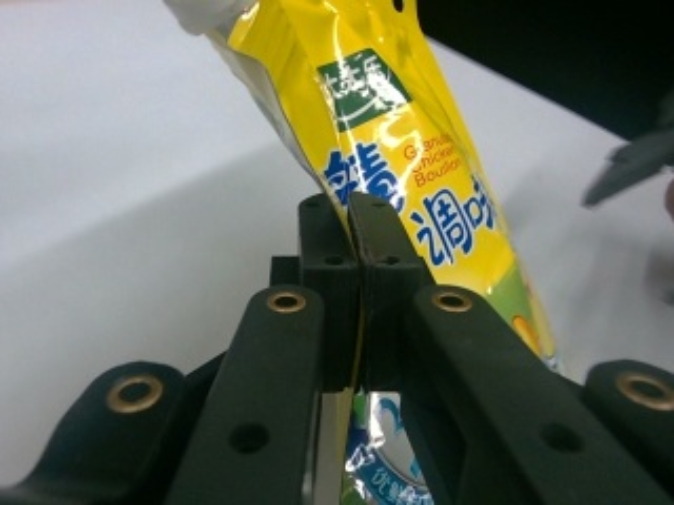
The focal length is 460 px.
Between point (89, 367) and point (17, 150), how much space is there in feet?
0.401

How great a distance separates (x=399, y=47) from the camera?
0.122 meters

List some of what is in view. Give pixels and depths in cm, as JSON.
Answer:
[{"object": "pouch", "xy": [413, 158], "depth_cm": 12.3}]

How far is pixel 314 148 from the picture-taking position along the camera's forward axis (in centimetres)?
11.3

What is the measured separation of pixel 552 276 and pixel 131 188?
227 mm

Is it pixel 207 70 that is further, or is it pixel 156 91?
pixel 207 70

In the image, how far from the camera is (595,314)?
0.818 feet

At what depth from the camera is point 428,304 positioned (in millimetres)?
78

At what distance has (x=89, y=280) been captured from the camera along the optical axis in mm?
170

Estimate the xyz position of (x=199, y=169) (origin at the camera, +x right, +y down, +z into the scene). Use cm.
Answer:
(-7.2, -4.3, 23.3)

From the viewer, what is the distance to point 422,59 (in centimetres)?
13.6

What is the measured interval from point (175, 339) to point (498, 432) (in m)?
0.137

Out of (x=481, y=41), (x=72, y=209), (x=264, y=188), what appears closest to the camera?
(x=72, y=209)

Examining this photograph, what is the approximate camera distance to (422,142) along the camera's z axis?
0.124 meters

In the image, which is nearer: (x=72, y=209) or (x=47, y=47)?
(x=72, y=209)

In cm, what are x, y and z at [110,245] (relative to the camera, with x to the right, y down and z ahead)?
(-9.4, -0.3, 18.4)

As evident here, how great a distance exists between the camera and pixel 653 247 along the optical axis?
0.318 m

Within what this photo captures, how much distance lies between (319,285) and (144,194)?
154mm
